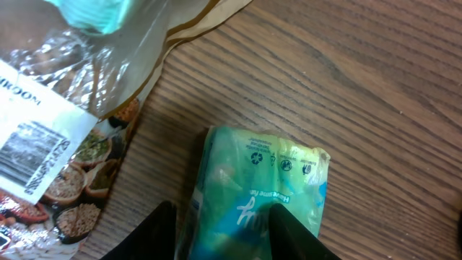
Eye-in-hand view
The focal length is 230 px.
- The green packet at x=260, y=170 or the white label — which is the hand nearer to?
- That's the green packet.
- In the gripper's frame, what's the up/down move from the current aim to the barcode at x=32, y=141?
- 0.036 metres up in the wrist view.
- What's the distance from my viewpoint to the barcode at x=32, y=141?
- Looks like 0.075 metres.
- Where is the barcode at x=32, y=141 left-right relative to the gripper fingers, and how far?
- Estimate: 0.064 metres to the left.
